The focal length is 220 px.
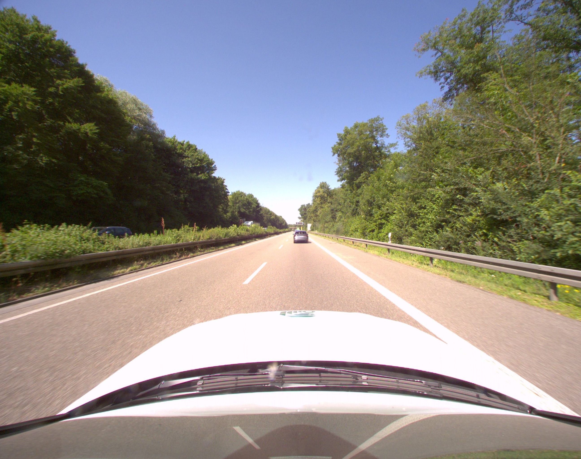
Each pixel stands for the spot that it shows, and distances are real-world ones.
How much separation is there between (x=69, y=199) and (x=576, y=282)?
3527 cm

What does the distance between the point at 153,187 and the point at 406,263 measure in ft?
121

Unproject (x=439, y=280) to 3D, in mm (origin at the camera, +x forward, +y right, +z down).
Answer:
(6266, 4180, 1476)

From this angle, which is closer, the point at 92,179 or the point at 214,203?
the point at 92,179

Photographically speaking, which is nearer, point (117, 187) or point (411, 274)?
point (411, 274)

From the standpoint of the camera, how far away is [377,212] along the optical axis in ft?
67.1

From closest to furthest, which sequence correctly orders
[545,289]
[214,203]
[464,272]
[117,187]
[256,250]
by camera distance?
[545,289], [464,272], [256,250], [117,187], [214,203]

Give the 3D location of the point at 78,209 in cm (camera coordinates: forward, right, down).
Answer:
(2328, -2318, -197)

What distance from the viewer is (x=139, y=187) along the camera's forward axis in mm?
29079

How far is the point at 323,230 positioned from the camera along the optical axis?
56252mm

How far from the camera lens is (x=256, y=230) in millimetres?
35987

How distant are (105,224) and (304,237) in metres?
24.4

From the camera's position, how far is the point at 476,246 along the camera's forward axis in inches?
324

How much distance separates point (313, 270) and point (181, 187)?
49.6 m

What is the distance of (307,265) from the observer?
9289mm

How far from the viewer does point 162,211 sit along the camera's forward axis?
128 feet

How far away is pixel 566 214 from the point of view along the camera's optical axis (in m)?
5.61

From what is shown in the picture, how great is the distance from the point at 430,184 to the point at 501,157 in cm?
361

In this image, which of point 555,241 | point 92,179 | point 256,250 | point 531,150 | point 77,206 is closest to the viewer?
point 555,241

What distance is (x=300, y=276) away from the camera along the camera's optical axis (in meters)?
7.04

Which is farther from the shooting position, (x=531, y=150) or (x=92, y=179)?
(x=92, y=179)

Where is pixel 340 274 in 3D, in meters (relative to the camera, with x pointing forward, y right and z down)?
(7.21, 1.54, 1.52)

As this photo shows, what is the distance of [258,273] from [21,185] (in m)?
27.7
